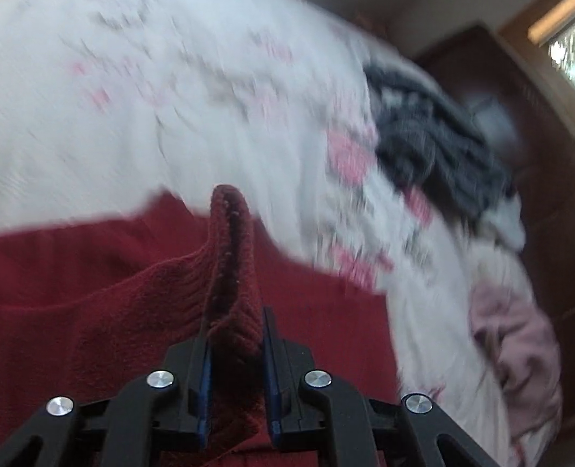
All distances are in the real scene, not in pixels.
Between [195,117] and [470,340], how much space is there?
0.673 m

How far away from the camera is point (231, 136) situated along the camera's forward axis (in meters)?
0.435

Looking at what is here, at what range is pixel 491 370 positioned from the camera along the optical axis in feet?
2.009

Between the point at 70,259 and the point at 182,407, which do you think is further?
the point at 70,259

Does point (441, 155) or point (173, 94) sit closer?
point (173, 94)

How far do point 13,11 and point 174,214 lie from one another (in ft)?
1.382

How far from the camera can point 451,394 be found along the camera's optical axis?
46.9 centimetres

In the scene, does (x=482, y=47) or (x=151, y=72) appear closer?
(x=151, y=72)

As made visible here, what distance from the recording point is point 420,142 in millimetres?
663

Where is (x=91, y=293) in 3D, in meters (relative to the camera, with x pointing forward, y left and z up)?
(0.212, 0.145, -0.046)

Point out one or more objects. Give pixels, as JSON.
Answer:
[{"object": "ribbed cuff", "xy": [231, 273]}, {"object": "dark wooden headboard", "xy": [561, 187]}]

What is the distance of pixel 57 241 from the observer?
0.705 ft

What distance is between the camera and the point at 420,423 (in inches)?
2.43

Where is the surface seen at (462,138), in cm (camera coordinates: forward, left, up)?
(83.4, -51.7, 26.9)

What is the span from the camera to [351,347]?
0.364m

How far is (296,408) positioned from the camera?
0.235 ft

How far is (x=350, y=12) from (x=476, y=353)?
1.730 metres

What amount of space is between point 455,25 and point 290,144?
158.6 cm
